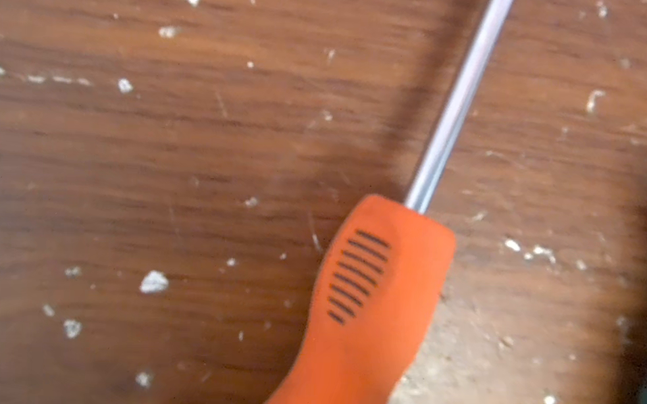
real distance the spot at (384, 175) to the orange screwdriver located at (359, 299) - 26mm
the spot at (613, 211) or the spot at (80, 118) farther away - The spot at (613, 211)
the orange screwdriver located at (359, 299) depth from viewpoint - 84mm
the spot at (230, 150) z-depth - 88mm
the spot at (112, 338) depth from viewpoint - 88mm
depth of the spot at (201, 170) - 87mm
